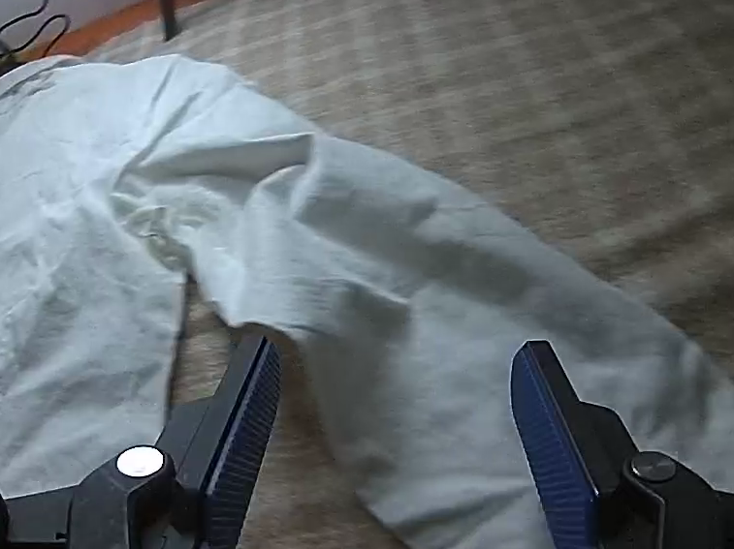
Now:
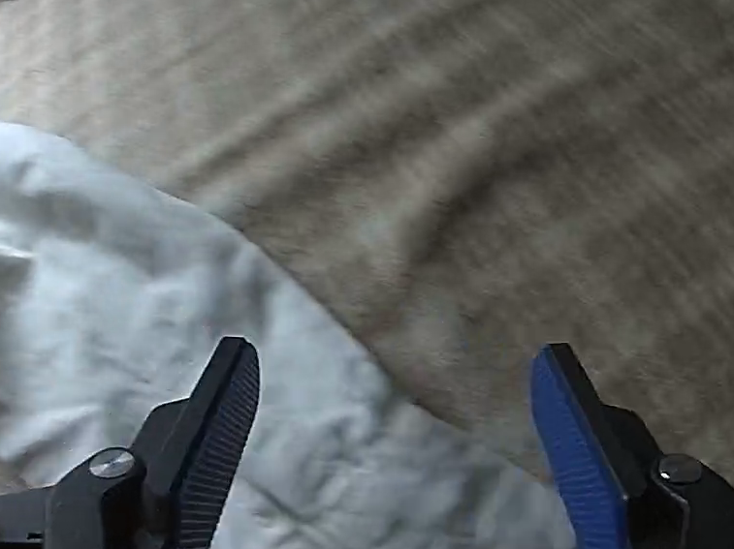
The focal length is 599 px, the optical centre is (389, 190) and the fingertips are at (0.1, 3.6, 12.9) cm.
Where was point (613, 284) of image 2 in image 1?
out of view
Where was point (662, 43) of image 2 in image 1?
out of view
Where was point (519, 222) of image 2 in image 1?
out of view
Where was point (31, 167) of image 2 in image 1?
[434, 210]
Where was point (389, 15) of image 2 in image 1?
out of view
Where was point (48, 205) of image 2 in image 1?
[455, 257]
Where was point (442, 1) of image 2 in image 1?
out of view
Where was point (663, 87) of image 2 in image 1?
out of view
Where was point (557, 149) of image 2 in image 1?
out of view
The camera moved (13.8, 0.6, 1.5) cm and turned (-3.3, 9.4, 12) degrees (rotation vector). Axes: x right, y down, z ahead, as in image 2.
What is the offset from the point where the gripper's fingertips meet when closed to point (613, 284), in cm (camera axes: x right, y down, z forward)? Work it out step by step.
Match in image 1: out of view, so can't triangulate
Estimated depth ≈ 17.9 cm
Right of the camera ≈ 7.1 cm
Down from the camera ≈ 3.0 cm
Offset = (right, down, depth) − fingertips = (7.1, 3.0, 17.9) − (0.1, 3.6, 12.9) = (7.0, -0.6, 5.0) cm
Would closing now pinch that exact spot? no
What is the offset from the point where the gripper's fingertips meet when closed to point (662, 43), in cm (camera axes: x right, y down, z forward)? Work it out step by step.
Match in image 1: out of view, so can't triangulate
Estimated depth ≈ 22.8 cm
Right of the camera ≈ 11.5 cm
Down from the camera ≈ -6.2 cm
Offset = (right, down, depth) − fingertips = (11.5, -6.2, 22.8) − (0.1, 3.6, 12.9) = (11.4, -9.8, 9.9) cm
Would closing now pinch that exact spot? no
